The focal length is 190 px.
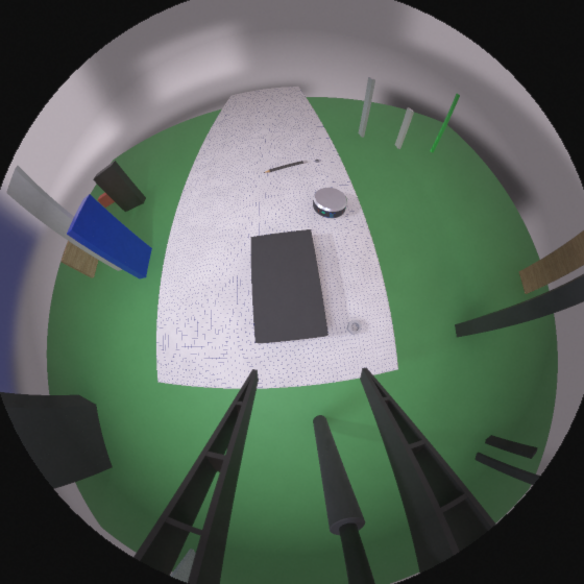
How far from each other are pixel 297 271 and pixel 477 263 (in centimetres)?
210.4

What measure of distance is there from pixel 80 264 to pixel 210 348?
252.2 centimetres

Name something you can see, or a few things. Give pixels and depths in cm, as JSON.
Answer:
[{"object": "pencil", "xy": [286, 166], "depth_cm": 50.5}, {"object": "can", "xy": [330, 202], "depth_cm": 41.7}, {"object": "nut", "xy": [358, 324], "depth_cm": 35.6}, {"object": "box", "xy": [286, 288], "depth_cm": 35.7}]

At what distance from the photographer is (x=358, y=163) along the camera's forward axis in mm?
1701

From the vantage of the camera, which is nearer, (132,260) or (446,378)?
(446,378)

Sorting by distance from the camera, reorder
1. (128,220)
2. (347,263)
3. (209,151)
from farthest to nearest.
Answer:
1. (128,220)
2. (209,151)
3. (347,263)

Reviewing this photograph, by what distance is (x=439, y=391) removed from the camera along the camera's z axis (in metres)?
1.014

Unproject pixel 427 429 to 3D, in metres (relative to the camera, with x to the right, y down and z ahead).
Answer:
(1.019, 1.035, 0.932)

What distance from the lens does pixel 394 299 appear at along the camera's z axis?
124.8 centimetres

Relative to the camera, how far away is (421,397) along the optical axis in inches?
40.14

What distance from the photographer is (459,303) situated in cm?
119.8

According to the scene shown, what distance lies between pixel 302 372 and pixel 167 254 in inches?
17.81

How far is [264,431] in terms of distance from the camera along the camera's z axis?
3.380 ft

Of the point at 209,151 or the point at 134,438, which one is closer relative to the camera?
the point at 209,151

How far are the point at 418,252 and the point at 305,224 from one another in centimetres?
138.3

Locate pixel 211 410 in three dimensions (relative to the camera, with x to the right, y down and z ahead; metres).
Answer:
(-0.561, 0.822, 1.079)

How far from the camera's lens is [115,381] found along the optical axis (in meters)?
1.130

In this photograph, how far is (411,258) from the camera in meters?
1.337
